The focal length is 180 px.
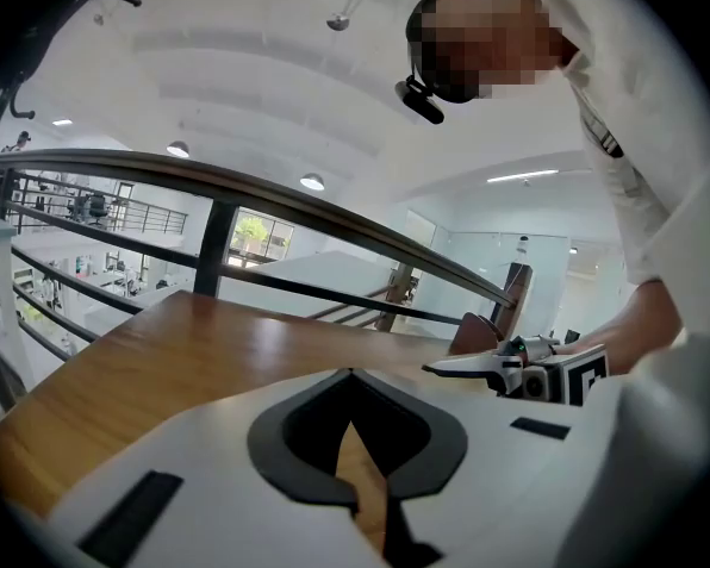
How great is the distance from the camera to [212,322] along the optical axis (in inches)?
9.74

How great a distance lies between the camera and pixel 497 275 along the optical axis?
286.4 cm

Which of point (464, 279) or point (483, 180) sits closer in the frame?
point (464, 279)

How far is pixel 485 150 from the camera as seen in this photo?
1325mm

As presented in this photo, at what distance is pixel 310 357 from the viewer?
0.870 feet

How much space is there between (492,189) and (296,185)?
5.569 metres

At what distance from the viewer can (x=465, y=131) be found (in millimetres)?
1539

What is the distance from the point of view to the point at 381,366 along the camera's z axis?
0.304 m

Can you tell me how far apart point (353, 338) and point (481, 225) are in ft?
13.404

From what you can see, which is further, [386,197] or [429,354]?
[386,197]

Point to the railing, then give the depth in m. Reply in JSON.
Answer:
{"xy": [263, 199], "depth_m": 0.386}

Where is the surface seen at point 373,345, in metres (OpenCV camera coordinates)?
(0.041, 0.135, 0.382)

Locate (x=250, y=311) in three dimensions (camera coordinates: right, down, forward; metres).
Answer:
(-0.214, 0.058, 0.337)

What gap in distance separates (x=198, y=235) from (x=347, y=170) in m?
5.196

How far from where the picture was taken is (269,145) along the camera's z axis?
12.061 feet

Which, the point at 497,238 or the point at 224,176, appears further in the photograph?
the point at 497,238

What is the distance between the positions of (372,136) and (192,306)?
13.841 ft

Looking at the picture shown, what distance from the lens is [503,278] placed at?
2756 millimetres
